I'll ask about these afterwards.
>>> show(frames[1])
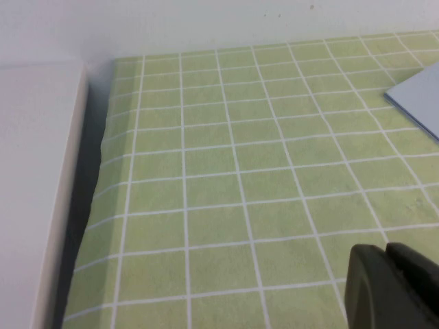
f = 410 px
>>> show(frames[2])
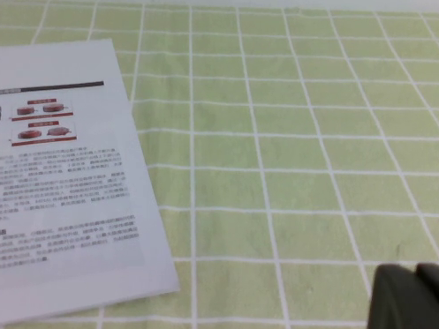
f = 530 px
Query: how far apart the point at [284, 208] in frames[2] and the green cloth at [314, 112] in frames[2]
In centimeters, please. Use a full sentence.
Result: The direct distance between the point at [284, 208] in frames[2] and the green cloth at [314, 112] in frames[2] works out to 11.5 centimeters.
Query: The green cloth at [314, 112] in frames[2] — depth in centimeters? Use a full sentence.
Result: From where the picture was taken, the green cloth at [314, 112] in frames[2] is about 42.6 centimeters away.
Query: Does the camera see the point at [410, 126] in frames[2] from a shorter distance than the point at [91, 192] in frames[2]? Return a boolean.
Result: false
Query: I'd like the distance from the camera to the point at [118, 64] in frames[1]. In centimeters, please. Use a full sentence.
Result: Along the camera's viewing axis, the point at [118, 64] in frames[1] is 56.8 centimeters out.
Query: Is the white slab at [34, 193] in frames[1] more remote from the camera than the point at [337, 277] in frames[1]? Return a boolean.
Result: true
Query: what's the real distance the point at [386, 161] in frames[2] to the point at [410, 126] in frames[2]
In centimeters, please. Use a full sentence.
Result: The estimated distance from the point at [410, 126] in frames[2] to the point at [386, 161] in frames[2] is 5.3 centimeters.
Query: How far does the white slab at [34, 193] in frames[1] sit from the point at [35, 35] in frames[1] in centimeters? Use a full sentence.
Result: The vector from the point at [35, 35] in frames[1] to the white slab at [34, 193] in frames[1] has a length of 27.0 centimeters.
